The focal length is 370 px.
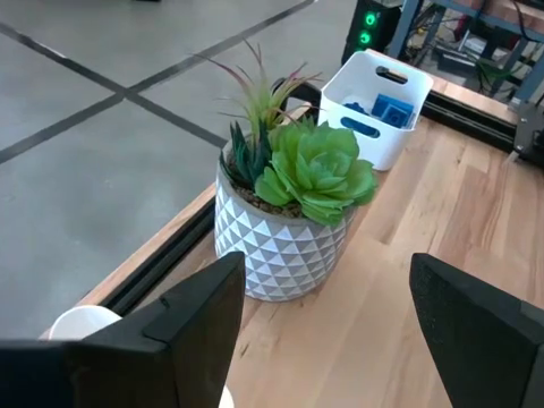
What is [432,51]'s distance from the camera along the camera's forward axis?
2478 millimetres

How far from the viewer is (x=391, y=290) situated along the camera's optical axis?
39.5 centimetres

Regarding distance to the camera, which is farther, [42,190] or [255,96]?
[42,190]

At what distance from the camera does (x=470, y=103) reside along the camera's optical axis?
2.318 ft

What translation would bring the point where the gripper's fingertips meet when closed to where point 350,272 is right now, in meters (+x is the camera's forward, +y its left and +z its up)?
(0.297, -0.070, -0.057)

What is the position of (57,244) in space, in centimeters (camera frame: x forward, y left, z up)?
(141.6, 79.0, -14.9)

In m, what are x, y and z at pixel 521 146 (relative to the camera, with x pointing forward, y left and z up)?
(0.587, -0.424, 0.097)

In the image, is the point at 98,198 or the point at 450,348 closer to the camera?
the point at 450,348

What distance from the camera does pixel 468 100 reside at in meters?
0.713

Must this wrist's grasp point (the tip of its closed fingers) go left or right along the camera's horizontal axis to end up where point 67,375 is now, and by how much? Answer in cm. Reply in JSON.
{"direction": "left", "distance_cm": 3.9}

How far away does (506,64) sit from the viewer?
7.753 feet

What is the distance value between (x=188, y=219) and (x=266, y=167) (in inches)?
6.73

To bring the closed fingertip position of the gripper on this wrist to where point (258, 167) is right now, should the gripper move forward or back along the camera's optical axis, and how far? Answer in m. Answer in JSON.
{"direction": "forward", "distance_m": 0.174}

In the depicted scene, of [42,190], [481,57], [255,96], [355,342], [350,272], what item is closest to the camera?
[255,96]

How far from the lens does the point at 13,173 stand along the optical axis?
5.345 ft

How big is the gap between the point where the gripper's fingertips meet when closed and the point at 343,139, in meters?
0.209

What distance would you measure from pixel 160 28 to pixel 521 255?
289.1 centimetres

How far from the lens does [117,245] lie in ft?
4.730

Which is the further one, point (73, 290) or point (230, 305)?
point (73, 290)

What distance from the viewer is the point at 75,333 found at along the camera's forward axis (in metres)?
0.271

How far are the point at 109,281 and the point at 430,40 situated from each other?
9.029ft

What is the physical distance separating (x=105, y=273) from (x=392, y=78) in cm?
117.8

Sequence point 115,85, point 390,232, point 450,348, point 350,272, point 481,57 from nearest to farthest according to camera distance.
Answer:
point 450,348 < point 350,272 < point 390,232 < point 115,85 < point 481,57

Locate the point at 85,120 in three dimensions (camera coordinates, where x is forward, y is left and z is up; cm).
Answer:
(193.1, 93.6, 42.1)

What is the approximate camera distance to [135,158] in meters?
1.783

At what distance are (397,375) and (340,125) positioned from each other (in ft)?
1.062
